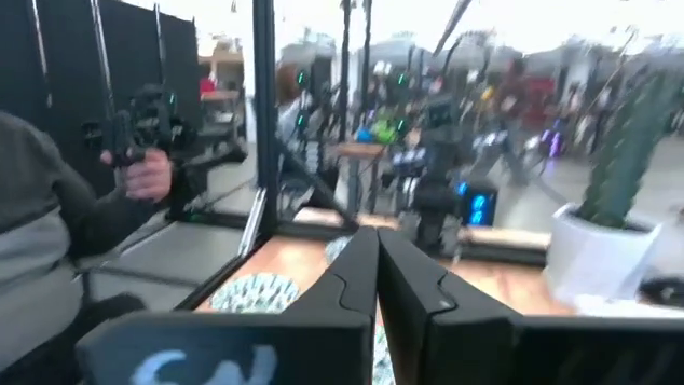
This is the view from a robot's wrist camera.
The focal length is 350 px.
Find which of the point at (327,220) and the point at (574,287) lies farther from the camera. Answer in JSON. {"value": "point at (327,220)"}
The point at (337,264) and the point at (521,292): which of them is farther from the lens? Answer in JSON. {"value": "point at (521,292)"}
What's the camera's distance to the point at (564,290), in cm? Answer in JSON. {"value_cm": 61.0}
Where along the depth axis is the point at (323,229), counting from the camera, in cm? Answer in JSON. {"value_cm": 90.0}
